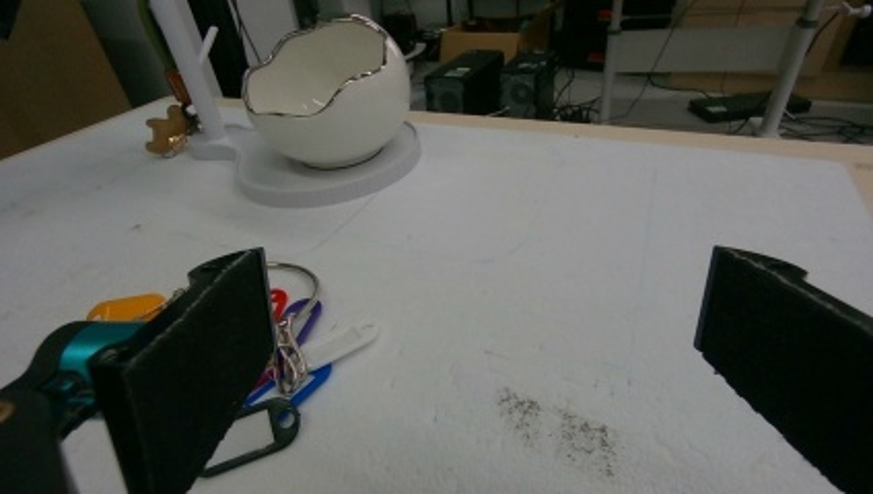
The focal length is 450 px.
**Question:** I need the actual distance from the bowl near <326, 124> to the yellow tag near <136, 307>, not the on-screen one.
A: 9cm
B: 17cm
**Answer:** B

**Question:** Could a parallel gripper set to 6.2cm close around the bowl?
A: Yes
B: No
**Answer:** B

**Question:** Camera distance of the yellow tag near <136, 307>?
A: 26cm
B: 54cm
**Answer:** A

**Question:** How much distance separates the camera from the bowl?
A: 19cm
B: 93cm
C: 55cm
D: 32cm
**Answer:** D

